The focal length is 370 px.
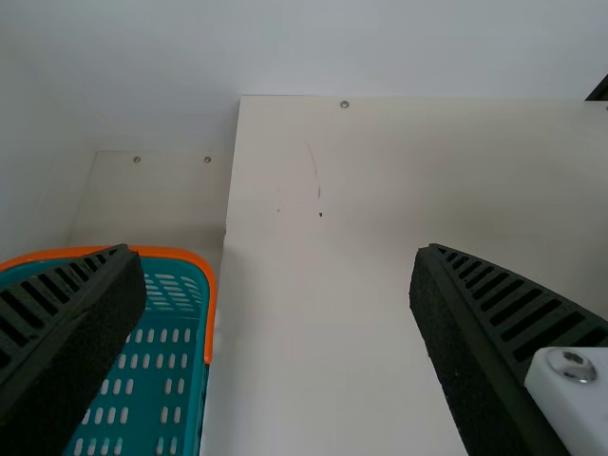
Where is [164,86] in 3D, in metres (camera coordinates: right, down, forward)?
(-0.223, -0.217, 0.591)

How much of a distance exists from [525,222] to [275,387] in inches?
15.44

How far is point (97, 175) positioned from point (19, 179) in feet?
0.551

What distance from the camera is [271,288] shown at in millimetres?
457

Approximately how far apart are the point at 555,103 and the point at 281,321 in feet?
1.863

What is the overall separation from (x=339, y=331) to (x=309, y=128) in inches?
12.21

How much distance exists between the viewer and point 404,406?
39.6 centimetres

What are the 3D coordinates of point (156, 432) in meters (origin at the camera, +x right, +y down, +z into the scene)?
(-0.192, 0.274, 0.477)

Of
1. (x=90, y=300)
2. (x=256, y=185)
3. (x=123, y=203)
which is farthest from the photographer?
(x=123, y=203)

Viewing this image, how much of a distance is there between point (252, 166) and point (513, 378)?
1.641 ft

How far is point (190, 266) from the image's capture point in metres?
0.419

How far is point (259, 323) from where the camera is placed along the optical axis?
436 millimetres

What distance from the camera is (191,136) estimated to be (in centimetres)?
69.7

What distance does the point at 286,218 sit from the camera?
1.651 ft

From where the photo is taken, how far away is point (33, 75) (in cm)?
56.8

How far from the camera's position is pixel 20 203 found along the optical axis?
0.551m

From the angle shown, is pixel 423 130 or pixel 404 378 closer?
pixel 404 378

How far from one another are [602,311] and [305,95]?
50.7 centimetres

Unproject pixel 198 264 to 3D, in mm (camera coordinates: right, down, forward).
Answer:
(-118, 47, 414)

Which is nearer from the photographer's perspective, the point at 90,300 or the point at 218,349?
the point at 90,300

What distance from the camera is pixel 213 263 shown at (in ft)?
2.052

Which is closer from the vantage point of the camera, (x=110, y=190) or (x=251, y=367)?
(x=251, y=367)

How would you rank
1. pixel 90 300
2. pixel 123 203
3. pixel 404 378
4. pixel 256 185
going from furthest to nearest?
1. pixel 123 203
2. pixel 256 185
3. pixel 404 378
4. pixel 90 300
